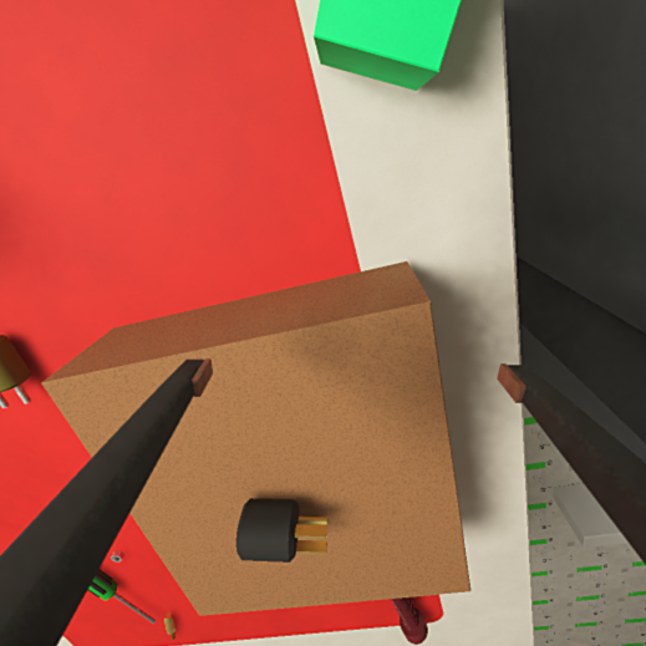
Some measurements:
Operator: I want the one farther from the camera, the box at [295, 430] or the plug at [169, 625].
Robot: The plug
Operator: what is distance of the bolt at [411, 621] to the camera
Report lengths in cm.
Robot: Approximately 34.3 cm
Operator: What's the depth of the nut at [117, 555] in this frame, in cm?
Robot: Approximately 34.6 cm
